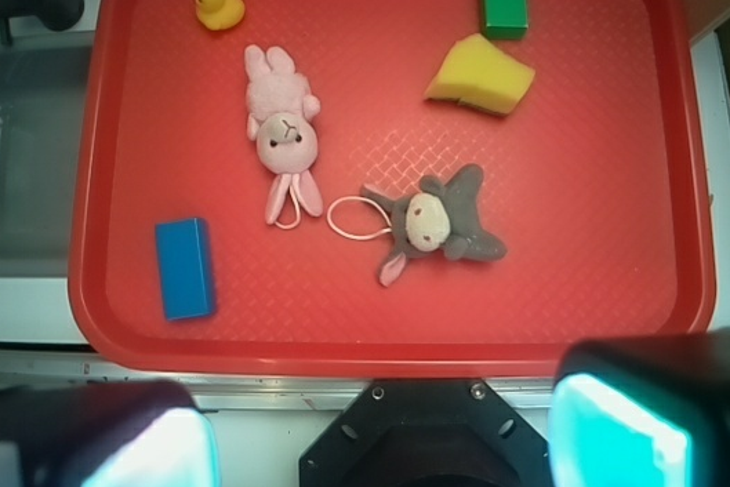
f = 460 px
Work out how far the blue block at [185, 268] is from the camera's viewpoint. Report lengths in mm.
287 millimeters

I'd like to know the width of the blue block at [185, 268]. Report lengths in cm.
3.4 centimeters

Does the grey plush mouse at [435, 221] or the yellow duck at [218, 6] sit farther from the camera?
The yellow duck

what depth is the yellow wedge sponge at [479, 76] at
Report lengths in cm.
28.9 centimeters

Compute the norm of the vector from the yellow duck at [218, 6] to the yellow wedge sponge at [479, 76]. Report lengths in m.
0.186 meters

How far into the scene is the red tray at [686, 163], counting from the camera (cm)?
29.8 centimeters

